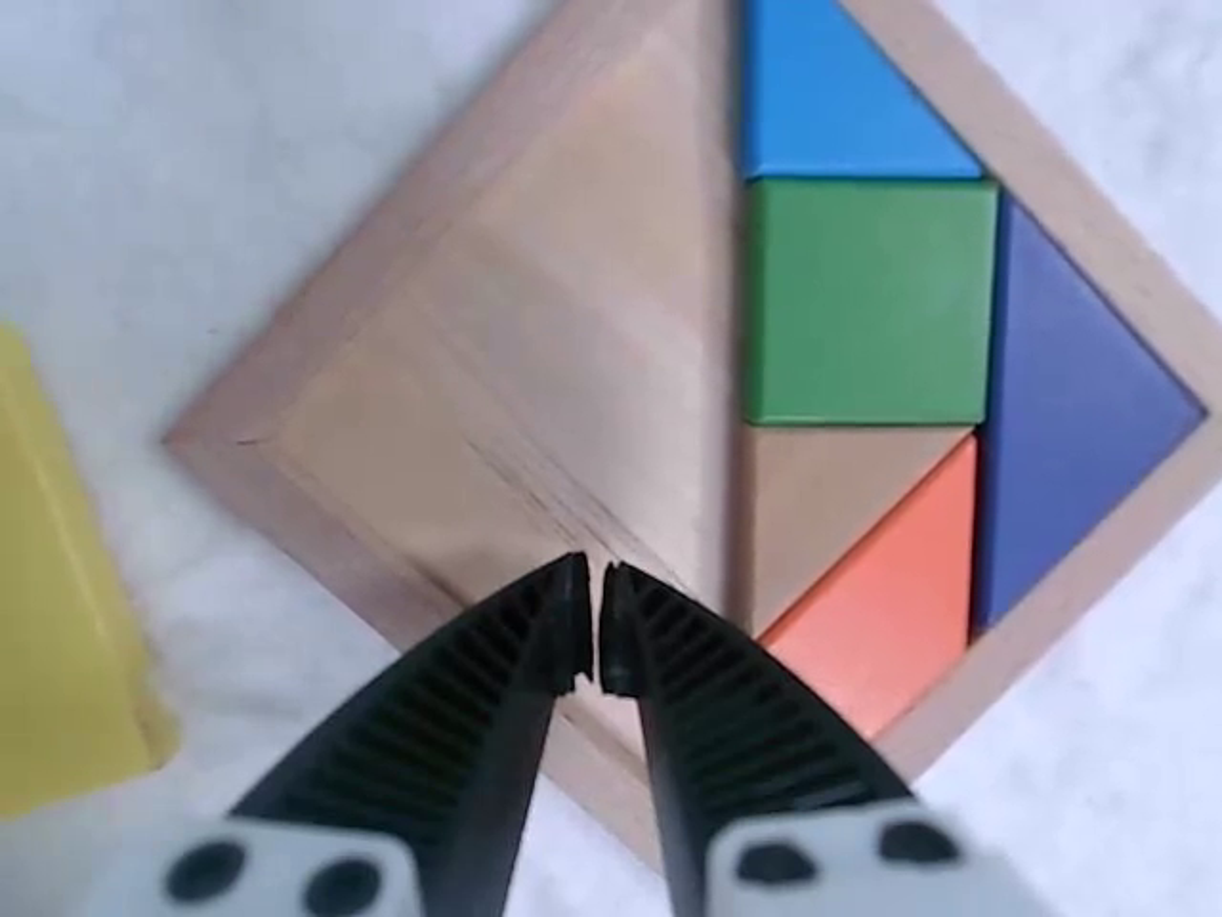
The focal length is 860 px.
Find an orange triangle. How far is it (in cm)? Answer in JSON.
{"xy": [869, 612], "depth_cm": 13.2}
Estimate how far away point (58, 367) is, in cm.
12.7
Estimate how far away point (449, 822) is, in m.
0.080
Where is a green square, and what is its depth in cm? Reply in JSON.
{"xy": [869, 295], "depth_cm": 12.5}
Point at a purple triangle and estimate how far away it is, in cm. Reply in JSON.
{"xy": [1079, 409], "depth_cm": 13.0}
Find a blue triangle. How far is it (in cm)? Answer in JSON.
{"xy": [831, 86], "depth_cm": 12.2}
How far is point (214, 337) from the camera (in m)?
0.128
